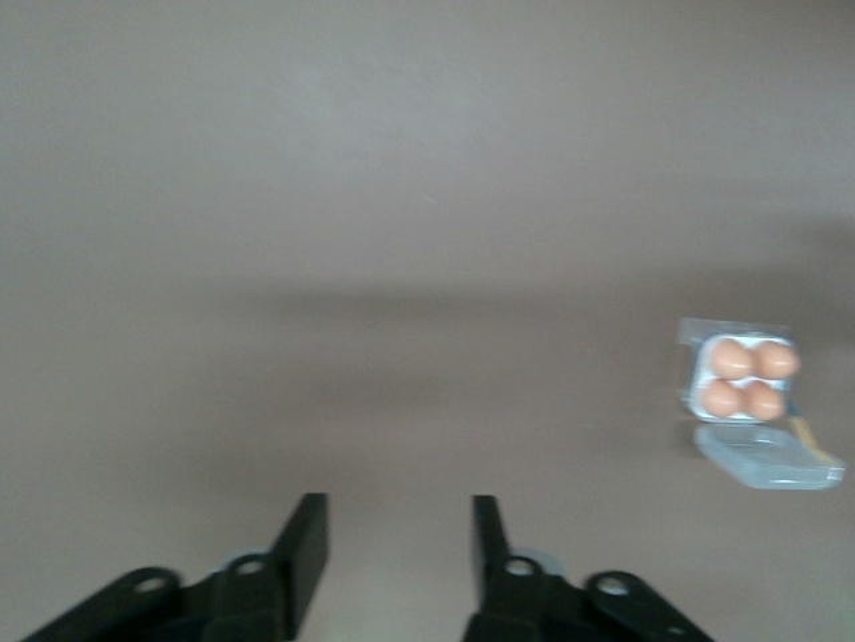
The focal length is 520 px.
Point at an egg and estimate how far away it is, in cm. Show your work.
Location: (731, 360)
Endpoints: (710, 359), (752, 359)
Span in the image = 752 - 710 = 42 px
True span ≈ 4.2 cm
Depth = focal length * true span / span in the image = 520 * 4.2 / 42 = 52.0 cm
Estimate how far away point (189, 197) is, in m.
0.49
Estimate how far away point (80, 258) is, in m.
0.50
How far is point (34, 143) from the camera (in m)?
0.47
